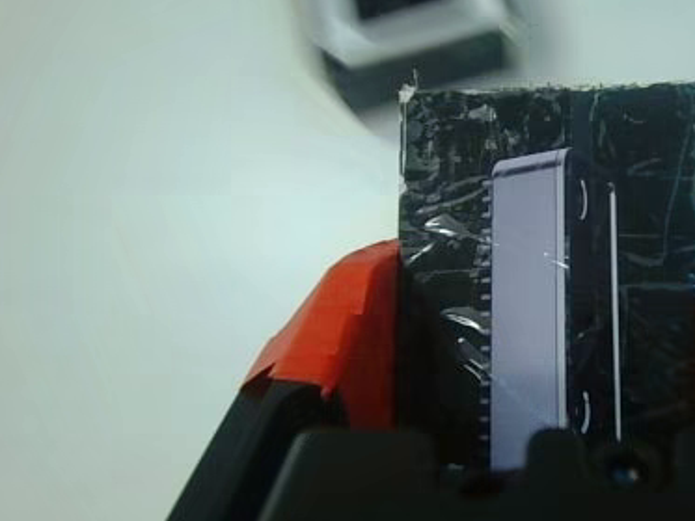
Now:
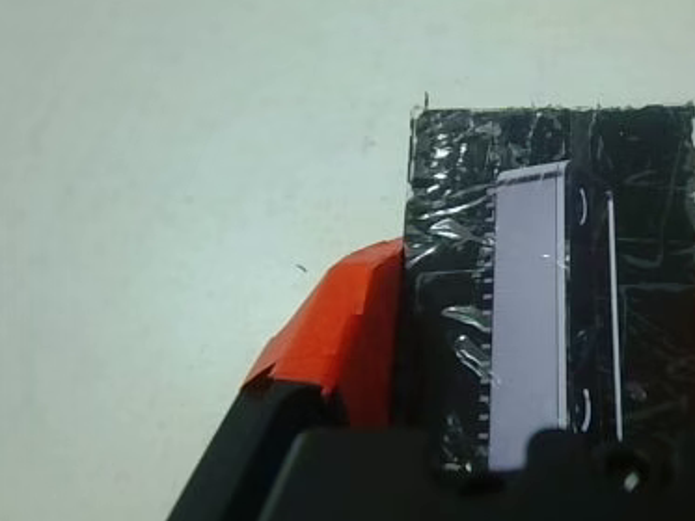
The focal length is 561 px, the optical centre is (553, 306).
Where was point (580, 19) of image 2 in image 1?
out of view
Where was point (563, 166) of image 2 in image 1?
moved
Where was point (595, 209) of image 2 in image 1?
moved
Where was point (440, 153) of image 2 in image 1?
moved
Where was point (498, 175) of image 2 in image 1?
moved
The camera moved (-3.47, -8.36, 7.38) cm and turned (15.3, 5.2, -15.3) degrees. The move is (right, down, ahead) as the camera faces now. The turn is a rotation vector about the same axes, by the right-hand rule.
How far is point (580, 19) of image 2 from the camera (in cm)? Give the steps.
Same point in image 1: out of view, so can't triangulate
Estimated depth ~ 19.1 cm
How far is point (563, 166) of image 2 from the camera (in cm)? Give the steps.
Same point in image 1: it moved, so can't triangulate
Estimated depth ~ 11.4 cm
